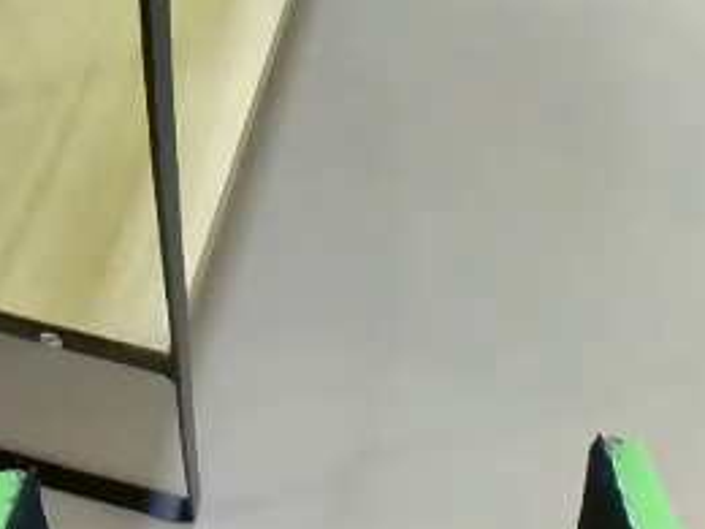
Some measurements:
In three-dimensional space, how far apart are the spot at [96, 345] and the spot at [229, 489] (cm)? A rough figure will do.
16 centimeters.

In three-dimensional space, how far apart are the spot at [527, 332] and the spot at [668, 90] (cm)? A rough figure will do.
20 centimeters.

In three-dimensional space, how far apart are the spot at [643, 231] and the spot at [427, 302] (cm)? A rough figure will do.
13 centimeters.

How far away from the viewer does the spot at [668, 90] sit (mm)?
572 millimeters.

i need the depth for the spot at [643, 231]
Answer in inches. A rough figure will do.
20 inches.

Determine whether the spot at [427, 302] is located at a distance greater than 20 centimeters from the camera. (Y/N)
Y.

